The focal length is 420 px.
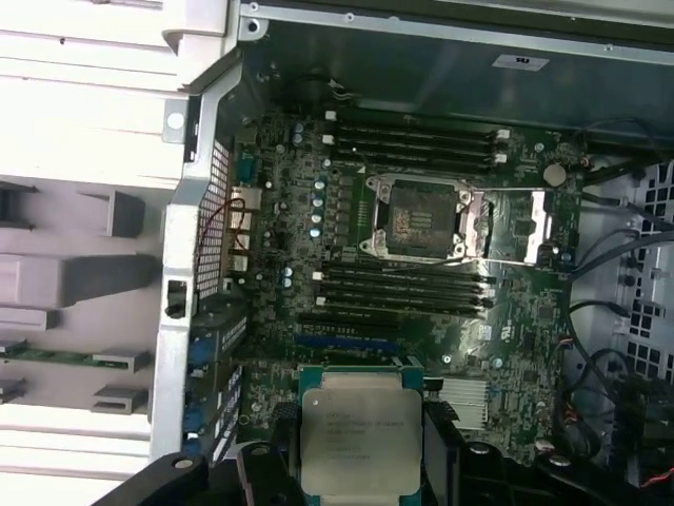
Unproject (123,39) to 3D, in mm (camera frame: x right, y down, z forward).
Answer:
(-195, -200, 377)

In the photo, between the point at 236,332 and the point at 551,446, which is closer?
the point at 236,332

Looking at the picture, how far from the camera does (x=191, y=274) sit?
0.712ft

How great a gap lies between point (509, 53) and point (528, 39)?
0.03 meters

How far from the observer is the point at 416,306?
371 millimetres

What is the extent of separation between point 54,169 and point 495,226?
40.5 cm

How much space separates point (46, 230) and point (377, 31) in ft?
1.10

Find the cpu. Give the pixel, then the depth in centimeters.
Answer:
[360,438], 14.3 centimeters

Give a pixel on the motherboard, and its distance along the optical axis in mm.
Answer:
(527, 316), 375 mm

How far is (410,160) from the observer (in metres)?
0.37

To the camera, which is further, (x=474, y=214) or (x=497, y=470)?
(x=474, y=214)

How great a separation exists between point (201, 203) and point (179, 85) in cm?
6.5

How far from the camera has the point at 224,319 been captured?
286 millimetres

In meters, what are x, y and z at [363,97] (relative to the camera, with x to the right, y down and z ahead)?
(0.023, -0.135, 0.349)

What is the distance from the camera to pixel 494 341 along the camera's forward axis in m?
0.38

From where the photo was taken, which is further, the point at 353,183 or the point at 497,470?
the point at 353,183

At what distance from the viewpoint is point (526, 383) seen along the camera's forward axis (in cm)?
37.7

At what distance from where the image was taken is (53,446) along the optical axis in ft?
1.27

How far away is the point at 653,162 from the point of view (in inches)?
14.67

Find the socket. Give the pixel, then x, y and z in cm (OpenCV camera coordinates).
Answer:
(416, 216), at (7.0, -3.7, 36.7)
